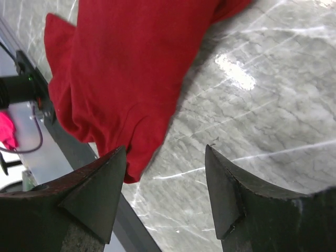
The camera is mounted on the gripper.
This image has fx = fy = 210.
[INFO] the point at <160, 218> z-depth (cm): 31.4
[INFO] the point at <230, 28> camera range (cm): 17.0
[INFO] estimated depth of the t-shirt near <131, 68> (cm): 21.7
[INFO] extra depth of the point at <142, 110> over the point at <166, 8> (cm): 9.2
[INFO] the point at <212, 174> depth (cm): 12.2
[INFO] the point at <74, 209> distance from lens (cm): 7.2
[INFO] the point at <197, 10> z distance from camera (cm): 15.3
